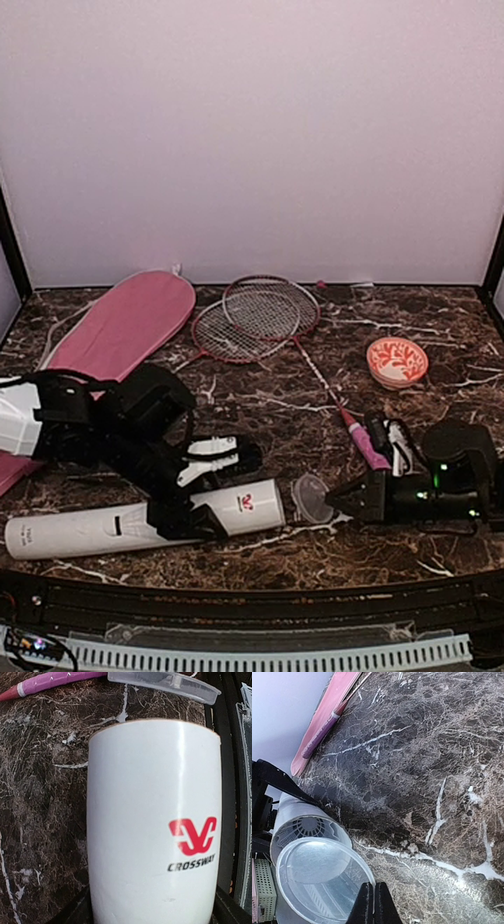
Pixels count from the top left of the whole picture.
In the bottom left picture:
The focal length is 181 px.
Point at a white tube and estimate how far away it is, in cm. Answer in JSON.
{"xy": [153, 825], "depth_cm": 5.4}
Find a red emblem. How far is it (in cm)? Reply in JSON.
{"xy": [191, 835], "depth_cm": 5.6}
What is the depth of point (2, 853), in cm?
15.4
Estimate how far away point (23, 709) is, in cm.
19.3
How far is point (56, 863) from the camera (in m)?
0.16
